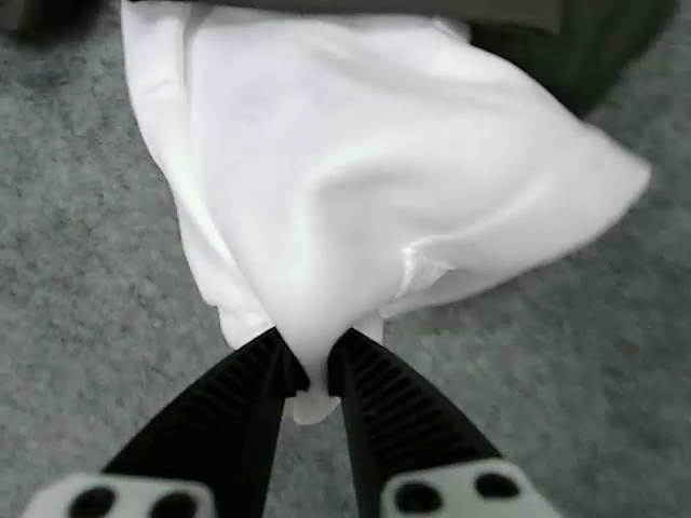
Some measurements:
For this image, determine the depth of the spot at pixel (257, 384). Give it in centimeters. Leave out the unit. 10.3
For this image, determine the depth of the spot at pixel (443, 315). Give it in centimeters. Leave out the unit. 20.5
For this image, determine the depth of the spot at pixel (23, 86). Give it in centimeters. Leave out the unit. 17.6
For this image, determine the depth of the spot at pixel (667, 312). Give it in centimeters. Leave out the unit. 20.4
